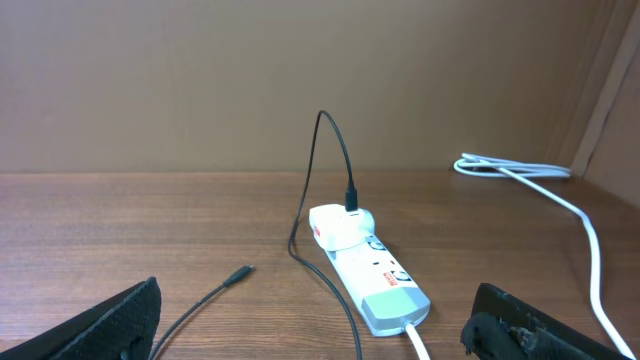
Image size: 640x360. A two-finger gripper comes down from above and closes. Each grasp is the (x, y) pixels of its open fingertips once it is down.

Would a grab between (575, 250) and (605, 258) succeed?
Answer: Yes

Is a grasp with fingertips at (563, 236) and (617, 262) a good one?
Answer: Yes

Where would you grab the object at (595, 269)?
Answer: [[576, 249], [604, 257]]

